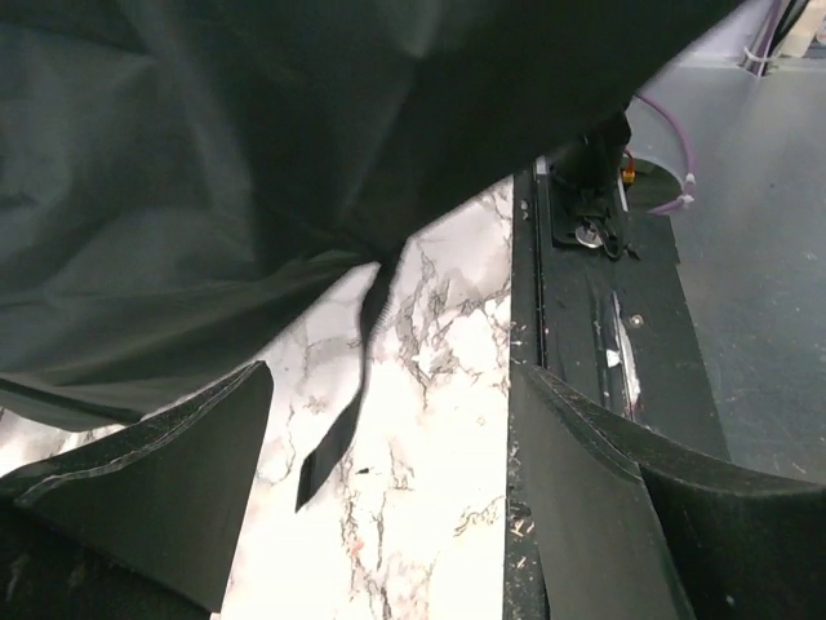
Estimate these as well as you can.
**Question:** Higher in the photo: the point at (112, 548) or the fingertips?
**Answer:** The fingertips

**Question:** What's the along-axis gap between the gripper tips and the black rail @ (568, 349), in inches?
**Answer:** 6.2 inches

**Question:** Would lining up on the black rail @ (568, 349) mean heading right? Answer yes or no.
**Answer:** Yes

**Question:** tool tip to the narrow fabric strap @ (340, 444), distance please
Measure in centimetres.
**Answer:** 22.5 centimetres

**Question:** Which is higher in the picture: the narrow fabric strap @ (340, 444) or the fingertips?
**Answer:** The fingertips

